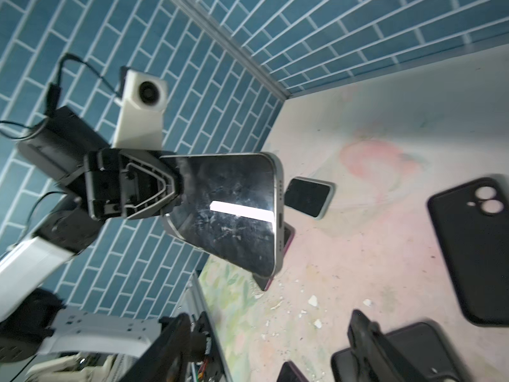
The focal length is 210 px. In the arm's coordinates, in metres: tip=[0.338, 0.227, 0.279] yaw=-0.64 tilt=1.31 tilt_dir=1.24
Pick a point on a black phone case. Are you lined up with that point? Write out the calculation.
Black phone case: at (507, 293)
Going straight down, the gripper lands at: (443, 363)
Offset right in the image ≈ 0.082 m
Offset up in the image ≈ 0.050 m
Image right, in the arm's axes = (cos(yaw), sin(yaw)) = (cos(-0.64), sin(-0.64)) = (0.802, -0.597)
Image up, in the arm's axes = (-sin(yaw), cos(yaw)) = (0.597, 0.802)
Move = offset right × image right + offset up × image up = 0.082 × (0.802, -0.597) + 0.050 × (0.597, 0.802) = (0.096, -0.009) m
Goal = tip + move = (0.338, 0.227) + (0.096, -0.009) = (0.434, 0.218) m
Distance to move = √(0.096² + (-0.009)²) = 0.096 m
Lined up (within 0.02 m)? 0.096 ≥ 0.02, so no
